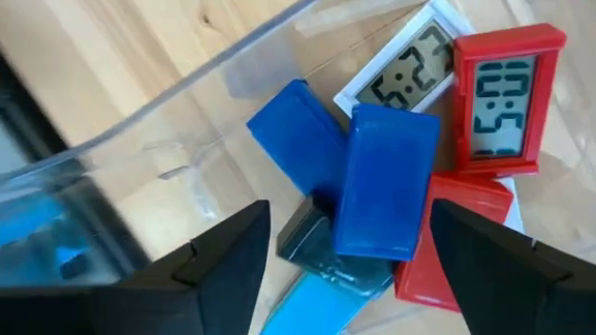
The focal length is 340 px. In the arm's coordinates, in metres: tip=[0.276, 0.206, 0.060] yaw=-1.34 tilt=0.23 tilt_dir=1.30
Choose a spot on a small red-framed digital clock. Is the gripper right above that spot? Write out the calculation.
Small red-framed digital clock: at (506, 96)
Going straight down, the gripper lands at: (363, 185)
Offset right in the image: about 0.055 m
Offset up in the image: about 0.035 m
Image right, in the arm's axes = (cos(yaw), sin(yaw)) = (cos(-1.34), sin(-1.34)) = (0.229, -0.973)
Image up, in the arm's axes = (-sin(yaw), cos(yaw)) = (0.973, 0.229)
Move = offset right * image right + offset up * image up = 0.055 * (0.229, -0.973) + 0.035 * (0.973, 0.229) = (0.047, -0.045) m
Target = tip + move = (0.276, 0.206) + (0.047, -0.045) = (0.323, 0.161) m
Length of the move = sqrt(0.047^2 + (-0.045)^2) = 0.065 m
Lined up (within 0.02 m)? 0.065 >= 0.02, so no
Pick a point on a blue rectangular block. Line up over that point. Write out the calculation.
Blue rectangular block: at (381, 180)
Going straight down, the gripper lands at: (363, 185)
Offset right in the image: about 0.008 m
Offset up in the image: about 0.001 m
Image right, in the arm's axes = (cos(yaw), sin(yaw)) = (cos(-1.34), sin(-1.34)) = (0.229, -0.973)
Image up, in the arm's axes = (-sin(yaw), cos(yaw)) = (0.973, 0.229)
Move = offset right * image right + offset up * image up = 0.008 * (0.229, -0.973) + 0.001 * (0.973, 0.229) = (0.003, -0.008) m
Target = tip + move = (0.276, 0.206) + (0.003, -0.008) = (0.279, 0.198) m
Length of the move = sqrt(0.003^2 + (-0.008)^2) = 0.009 m
Already lined up (within 0.02 m)? 0.009 < 0.02, so yes
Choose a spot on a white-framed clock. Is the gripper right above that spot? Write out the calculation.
White-framed clock: at (413, 66)
Going straight down, the gripper lands at: (363, 185)
Offset right in the image: about 0.018 m
Offset up in the image: about 0.047 m
Image right, in the arm's axes = (cos(yaw), sin(yaw)) = (cos(-1.34), sin(-1.34)) = (0.229, -0.973)
Image up, in the arm's axes = (-sin(yaw), cos(yaw)) = (0.973, 0.229)
Move = offset right * image right + offset up * image up = 0.018 * (0.229, -0.973) + 0.047 * (0.973, 0.229) = (0.050, -0.007) m
Target = tip + move = (0.276, 0.206) + (0.050, -0.007) = (0.326, 0.199) m
Length of the move = sqrt(0.050^2 + (-0.007)^2) = 0.050 m
Lined up (within 0.02 m)? 0.050 >= 0.02, so no
